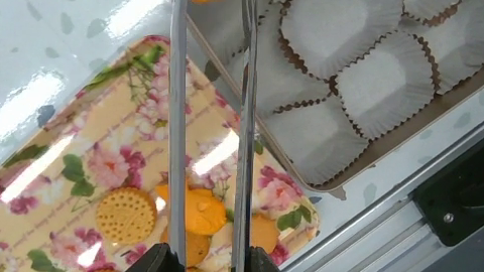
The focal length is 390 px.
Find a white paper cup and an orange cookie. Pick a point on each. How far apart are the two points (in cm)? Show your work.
White paper cup: pixel (386, 87), depth ≈ 31.3 cm
Orange cookie: pixel (126, 214), depth ≈ 31.4 cm
Difference in the image plane ≈ 23.2 cm
Depth difference = 31.4 − 31.3 = 0.1 cm
Distance = √(difference in the image plane² + depth difference²) = √(23.2² + 0.1²) = 23.2 cm
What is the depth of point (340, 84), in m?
0.30
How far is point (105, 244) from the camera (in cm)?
33.3
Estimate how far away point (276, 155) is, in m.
0.30
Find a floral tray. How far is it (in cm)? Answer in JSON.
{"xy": [3, 266], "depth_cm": 33.0}
